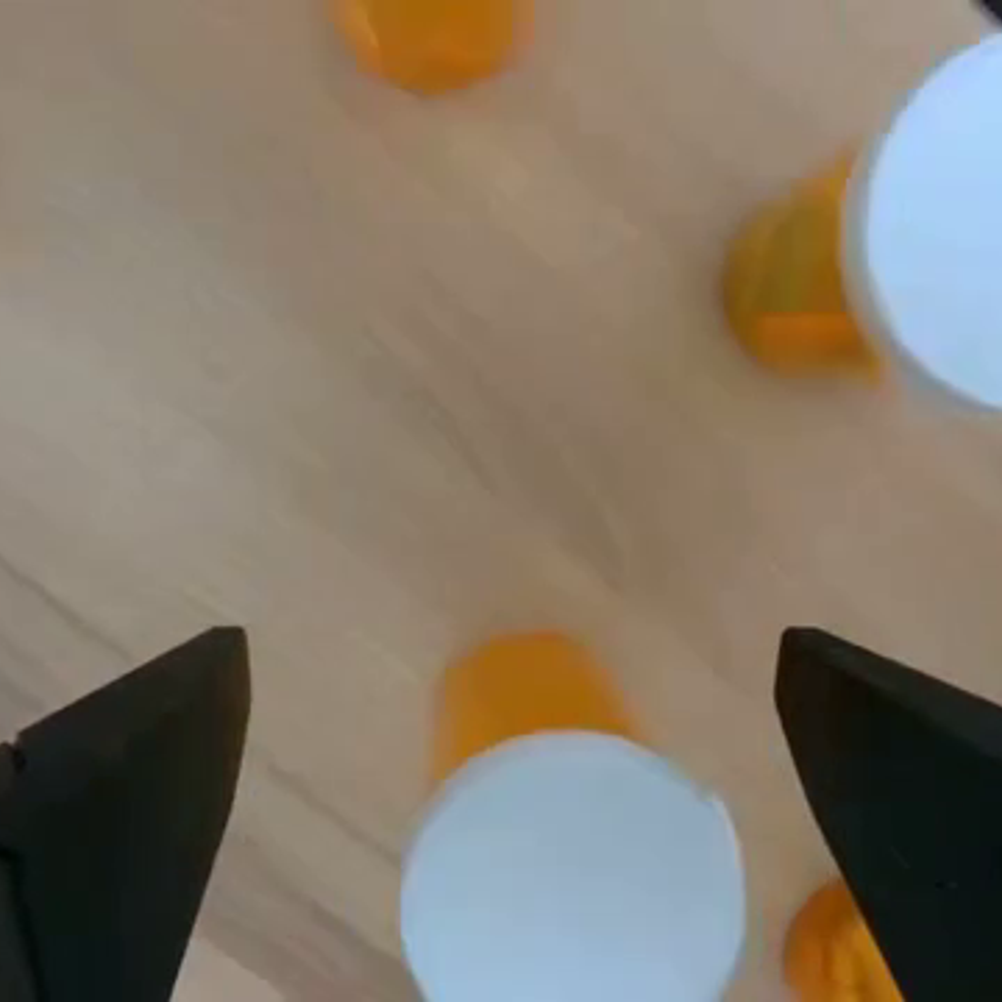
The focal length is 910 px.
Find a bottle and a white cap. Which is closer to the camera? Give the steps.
Bottle: pixel (430, 43), depth ≈ 15.8 cm
White cap: pixel (571, 875), depth ≈ 11.6 cm
Depths: 11.6 < 15.8
Closer to the camera: white cap
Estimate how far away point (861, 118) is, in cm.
16.8
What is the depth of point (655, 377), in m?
0.175
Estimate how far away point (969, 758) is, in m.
0.074
